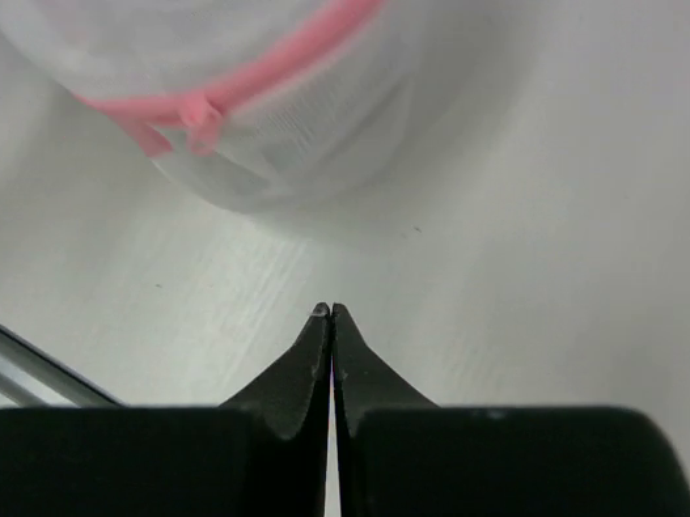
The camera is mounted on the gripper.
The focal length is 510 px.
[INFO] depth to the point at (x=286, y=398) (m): 0.082
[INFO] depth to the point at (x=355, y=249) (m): 0.286
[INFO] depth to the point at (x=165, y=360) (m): 0.294
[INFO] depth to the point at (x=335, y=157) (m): 0.290
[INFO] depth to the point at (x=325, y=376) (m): 0.098
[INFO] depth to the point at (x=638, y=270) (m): 0.268
